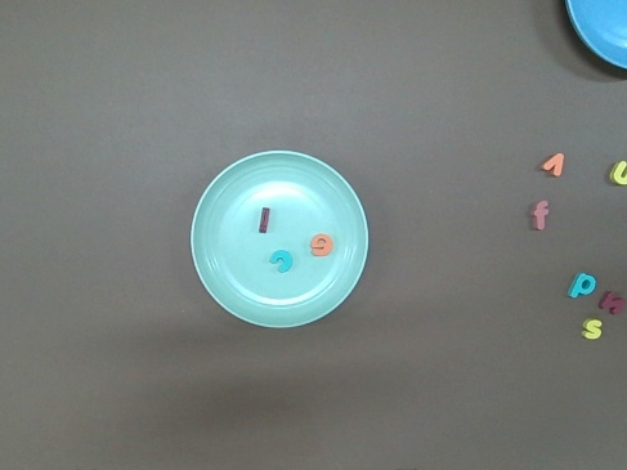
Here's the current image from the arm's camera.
For a 0.35 m opening, is the round pale mint-green plate at (309, 200) narrow enough?
yes
What's the camera's distance to the round pale mint-green plate at (309, 200)? Reply in plain English.
The z-distance from the camera to the round pale mint-green plate at (309, 200) is 0.569 m.
